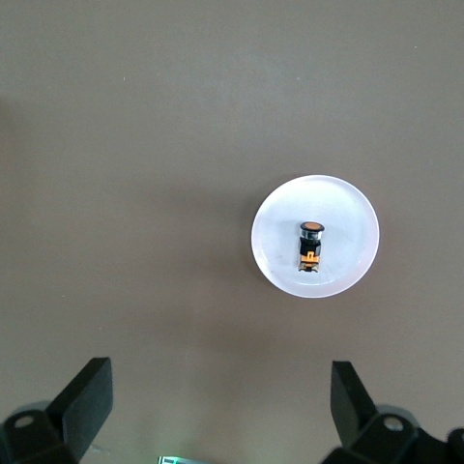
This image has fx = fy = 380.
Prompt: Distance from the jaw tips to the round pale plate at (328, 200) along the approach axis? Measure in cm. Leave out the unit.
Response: 38.7

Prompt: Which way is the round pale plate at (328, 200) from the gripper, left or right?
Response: right

